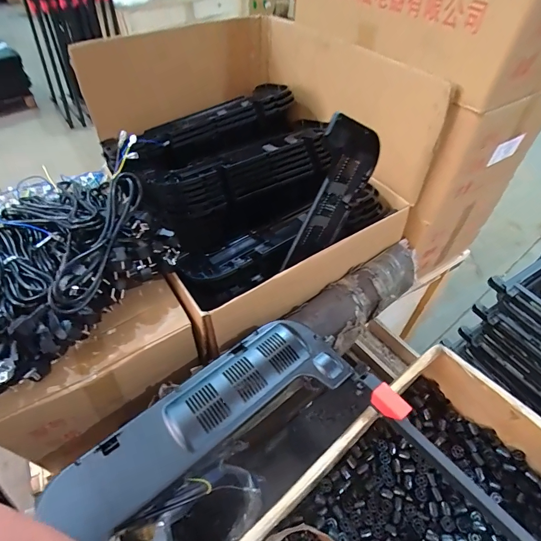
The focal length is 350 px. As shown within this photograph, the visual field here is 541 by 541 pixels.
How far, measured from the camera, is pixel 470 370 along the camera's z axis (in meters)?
0.646

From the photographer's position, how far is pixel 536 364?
126.6 centimetres

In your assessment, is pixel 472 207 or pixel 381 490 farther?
pixel 472 207

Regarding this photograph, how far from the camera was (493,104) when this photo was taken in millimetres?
622

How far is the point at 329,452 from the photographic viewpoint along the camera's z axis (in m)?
0.556

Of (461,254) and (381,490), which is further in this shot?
(461,254)

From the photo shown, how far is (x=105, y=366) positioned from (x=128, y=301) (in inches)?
5.14

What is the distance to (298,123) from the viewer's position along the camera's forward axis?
94.7cm

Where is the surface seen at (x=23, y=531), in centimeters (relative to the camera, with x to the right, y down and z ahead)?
(-22.8, 24.0, 32.4)

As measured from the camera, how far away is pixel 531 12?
0.515 meters

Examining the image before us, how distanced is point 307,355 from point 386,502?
1.057 feet

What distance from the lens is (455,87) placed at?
0.617 m

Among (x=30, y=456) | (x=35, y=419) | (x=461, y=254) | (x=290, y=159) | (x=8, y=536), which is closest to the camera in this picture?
(x=8, y=536)

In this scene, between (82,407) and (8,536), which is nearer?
(8,536)

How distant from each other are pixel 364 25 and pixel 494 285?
37.15 inches

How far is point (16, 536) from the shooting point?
1.036ft

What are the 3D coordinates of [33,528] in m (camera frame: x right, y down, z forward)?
(-0.226, 0.245, 0.335)

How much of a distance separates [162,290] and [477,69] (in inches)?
26.54

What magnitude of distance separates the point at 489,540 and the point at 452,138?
705 millimetres

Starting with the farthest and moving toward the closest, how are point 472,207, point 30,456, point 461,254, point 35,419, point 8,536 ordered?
point 461,254
point 472,207
point 30,456
point 35,419
point 8,536

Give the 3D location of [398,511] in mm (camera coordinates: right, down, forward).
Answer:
(232, 439, 643)

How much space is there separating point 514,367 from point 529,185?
4.510 feet

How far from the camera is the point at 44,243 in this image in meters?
0.694
